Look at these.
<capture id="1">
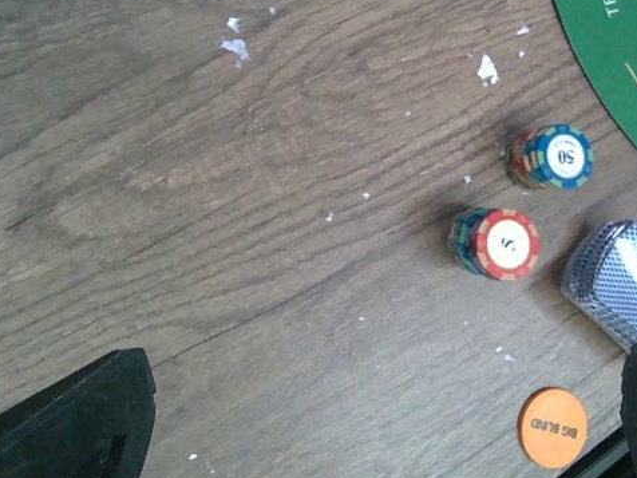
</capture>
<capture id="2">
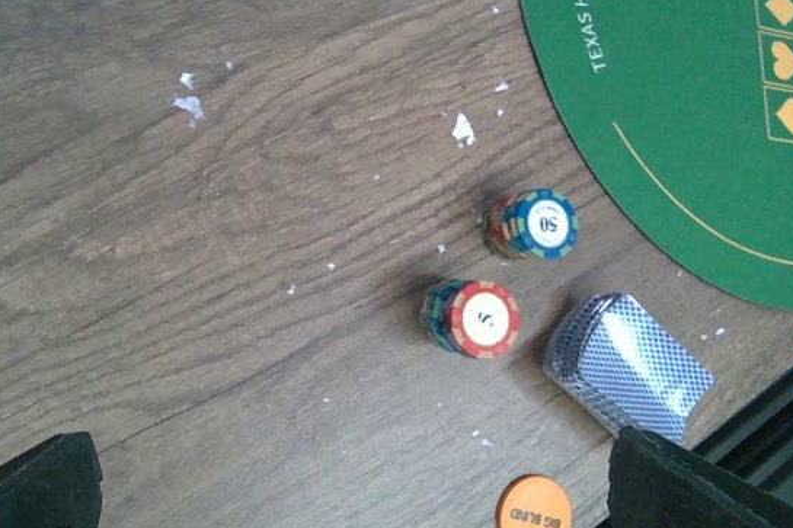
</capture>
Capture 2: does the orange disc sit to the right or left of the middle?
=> Right.
